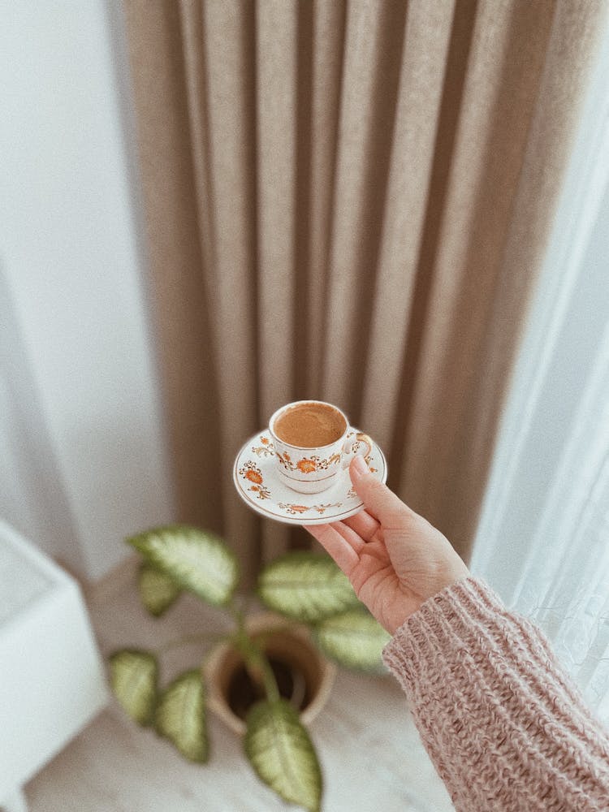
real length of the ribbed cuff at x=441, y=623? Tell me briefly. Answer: It comes to about 3.9 in.
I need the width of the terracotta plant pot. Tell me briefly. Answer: My estimate is 6.3 in.
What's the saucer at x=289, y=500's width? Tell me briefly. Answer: Best guess: 4.8 in.
